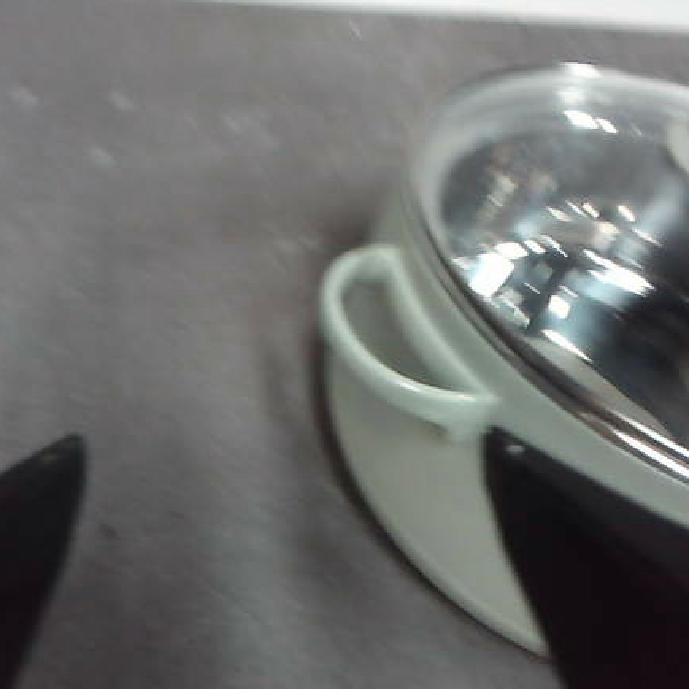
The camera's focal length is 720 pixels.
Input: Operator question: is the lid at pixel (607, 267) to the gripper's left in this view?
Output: no
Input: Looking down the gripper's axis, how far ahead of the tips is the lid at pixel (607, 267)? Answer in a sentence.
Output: Only counting the approach direction, the lid at pixel (607, 267) is forward of the fingertip plane by 25.3 cm.
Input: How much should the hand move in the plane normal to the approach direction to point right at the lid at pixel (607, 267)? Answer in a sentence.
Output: The alignment correction needed for the lid at pixel (607, 267) in the gripper's frame is 17.1 cm to the right and 4.2 cm down.
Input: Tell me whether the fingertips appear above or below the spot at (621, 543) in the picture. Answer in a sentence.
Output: The fingertips appear above the spot at (621, 543) in the picture.
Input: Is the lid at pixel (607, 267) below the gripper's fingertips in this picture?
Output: No.
